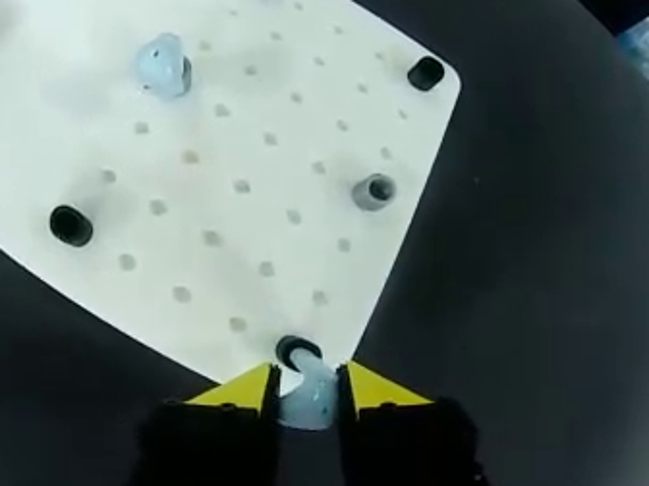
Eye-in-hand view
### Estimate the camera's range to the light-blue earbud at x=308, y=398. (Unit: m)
Roughly 0.095 m from the viewpoint.

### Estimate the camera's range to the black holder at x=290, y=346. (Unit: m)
Roughly 0.123 m from the viewpoint.

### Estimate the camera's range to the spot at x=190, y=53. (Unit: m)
Roughly 0.131 m from the viewpoint.

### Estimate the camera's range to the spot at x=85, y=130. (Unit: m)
Roughly 0.115 m from the viewpoint.

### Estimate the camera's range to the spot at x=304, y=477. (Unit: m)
Roughly 0.131 m from the viewpoint.

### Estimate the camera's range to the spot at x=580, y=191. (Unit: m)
Roughly 0.201 m from the viewpoint.

